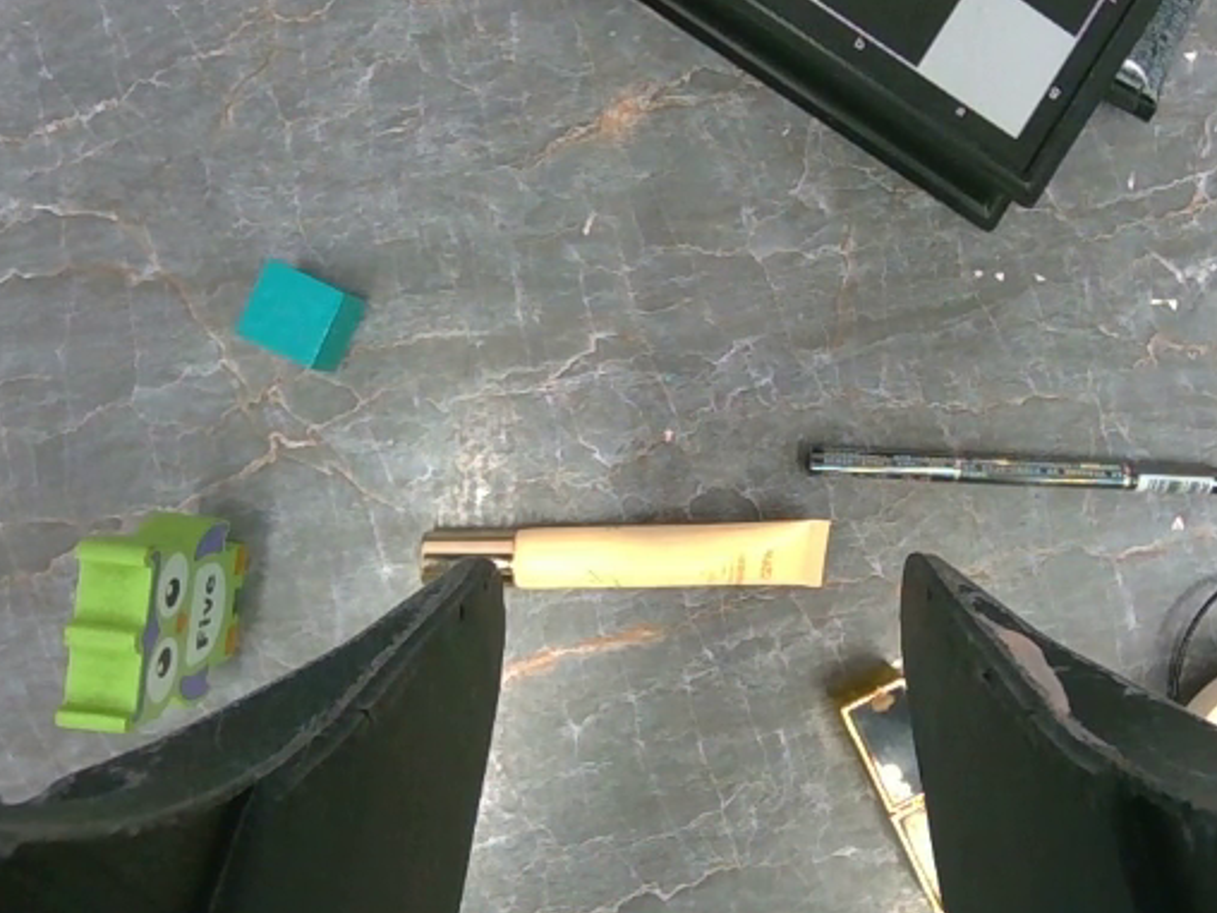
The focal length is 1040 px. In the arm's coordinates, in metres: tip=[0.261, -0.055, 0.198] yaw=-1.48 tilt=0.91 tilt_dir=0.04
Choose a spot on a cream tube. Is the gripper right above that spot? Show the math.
Cream tube: at (741, 552)
Spot straight below the gripper: (666, 525)
Error right in the picture ≈ 0.023 m
Error up in the picture ≈ -0.009 m
Picture right, in the arm's axes = (cos(yaw), sin(yaw)) = (cos(-1.48), sin(-1.48)) = (0.091, -0.996)
Picture up, in the arm's axes = (-sin(yaw), cos(yaw)) = (0.996, 0.091)
Move = error right · picture right + error up · picture up = 0.023 · (0.091, -0.996) + (-0.009) · (0.996, 0.091) = (-0.007, -0.024) m
Goal = tip + move = (0.261, -0.055) + (-0.007, -0.024) = (0.254, -0.079) m
Length of the move = √((-0.007)² + (-0.024)²) = 0.025 m
Lined up (within 0.02 m)? 0.025 ≥ 0.02, so no
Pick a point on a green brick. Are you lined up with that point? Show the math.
Green brick: at (303, 315)
Spot straight below the gripper: (666, 525)
Error right in the picture ≈ -0.107 m
Error up in the picture ≈ 0.063 m
Picture right, in the arm's axes = (cos(yaw), sin(yaw)) = (cos(-1.48), sin(-1.48)) = (0.091, -0.996)
Picture up, in the arm's axes = (-sin(yaw), cos(yaw)) = (0.996, 0.091)
Move = error right · picture right + error up · picture up = -0.107 · (0.091, -0.996) + 0.063 · (0.996, 0.091) = (0.053, 0.112) m
Goal = tip + move = (0.261, -0.055) + (0.053, 0.112) = (0.314, 0.057) m
Length of the move = √(0.053² + 0.112²) = 0.124 m
Lined up (within 0.02 m)? 0.124 ≥ 0.02, so no
